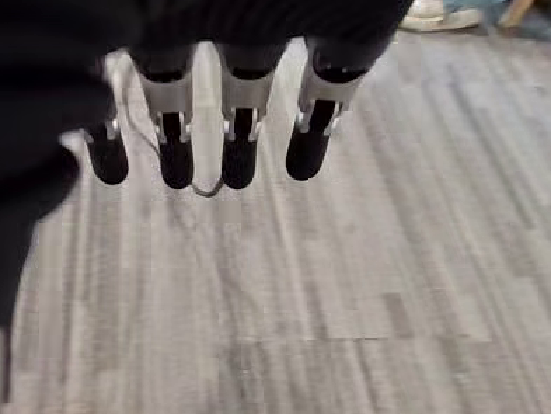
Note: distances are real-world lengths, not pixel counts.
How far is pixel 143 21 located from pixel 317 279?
2.060 ft

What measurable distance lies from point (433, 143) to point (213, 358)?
2.091 ft

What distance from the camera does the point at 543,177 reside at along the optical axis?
3.073 feet

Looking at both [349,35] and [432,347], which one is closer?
[349,35]

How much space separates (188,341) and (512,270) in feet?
1.796

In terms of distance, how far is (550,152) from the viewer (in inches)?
38.92

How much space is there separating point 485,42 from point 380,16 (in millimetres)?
1283

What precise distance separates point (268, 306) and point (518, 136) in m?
0.694

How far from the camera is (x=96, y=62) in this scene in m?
0.066

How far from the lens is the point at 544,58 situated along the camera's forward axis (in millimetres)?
1209

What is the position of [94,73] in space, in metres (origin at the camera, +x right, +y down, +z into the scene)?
(-0.027, -0.020, 0.067)

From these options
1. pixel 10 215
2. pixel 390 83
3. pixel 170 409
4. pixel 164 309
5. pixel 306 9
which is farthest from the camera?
pixel 390 83

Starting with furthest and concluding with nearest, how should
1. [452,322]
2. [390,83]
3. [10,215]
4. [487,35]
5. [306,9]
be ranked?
1. [487,35]
2. [390,83]
3. [452,322]
4. [306,9]
5. [10,215]

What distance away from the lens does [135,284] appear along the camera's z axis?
61.5cm

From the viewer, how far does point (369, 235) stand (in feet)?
2.470

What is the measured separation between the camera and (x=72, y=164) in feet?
0.235

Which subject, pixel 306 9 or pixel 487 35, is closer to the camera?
pixel 306 9

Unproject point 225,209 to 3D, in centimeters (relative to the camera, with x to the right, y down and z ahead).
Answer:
(-8.5, 0.5, 73.9)

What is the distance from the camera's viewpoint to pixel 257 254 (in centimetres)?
68.6

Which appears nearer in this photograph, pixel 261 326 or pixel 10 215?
pixel 10 215

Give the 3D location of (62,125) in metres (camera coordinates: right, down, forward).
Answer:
(-0.031, -0.012, 0.064)

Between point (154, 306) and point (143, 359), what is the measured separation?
0.081 m

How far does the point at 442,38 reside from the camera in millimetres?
1204
